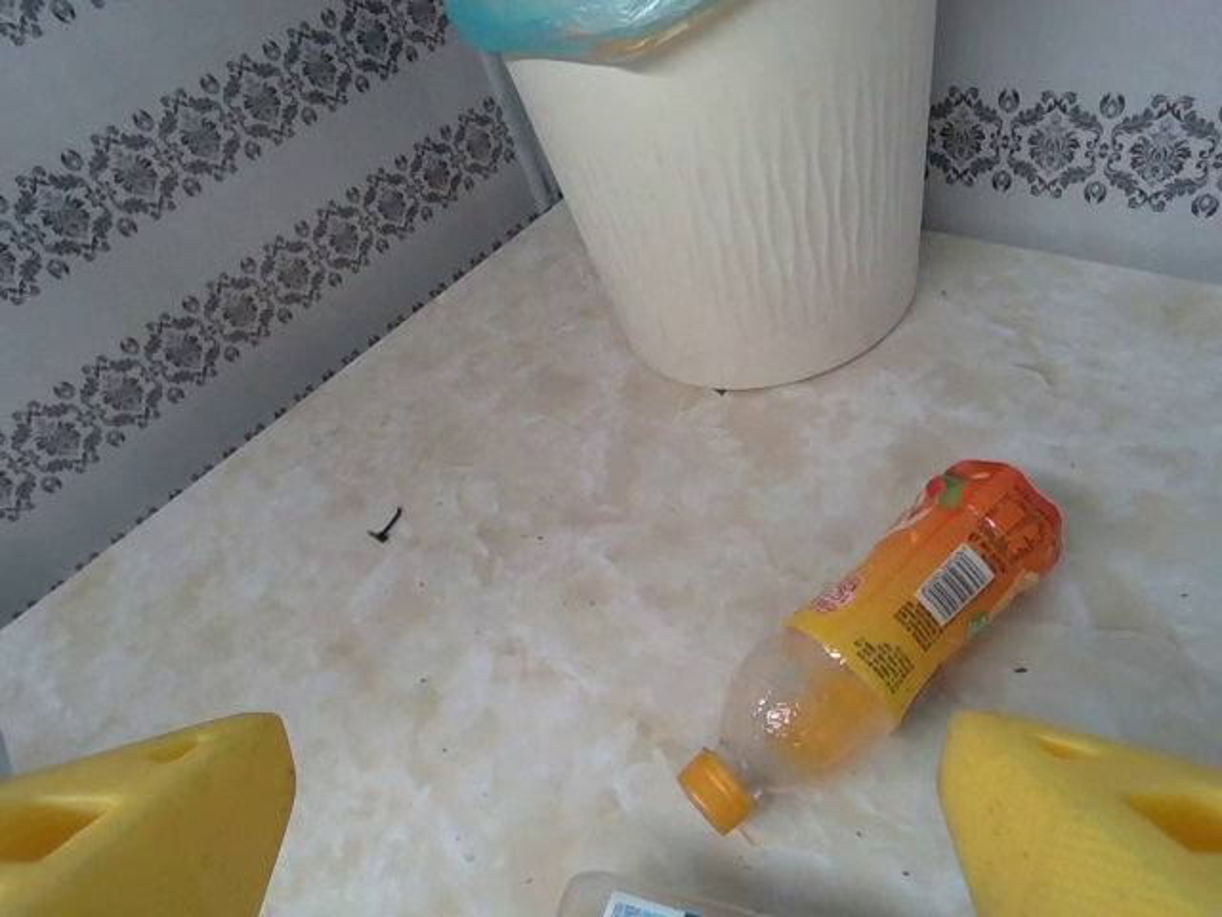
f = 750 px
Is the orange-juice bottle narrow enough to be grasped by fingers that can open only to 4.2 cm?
no
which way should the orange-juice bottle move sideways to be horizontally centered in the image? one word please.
left
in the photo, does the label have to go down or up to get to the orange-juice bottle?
down
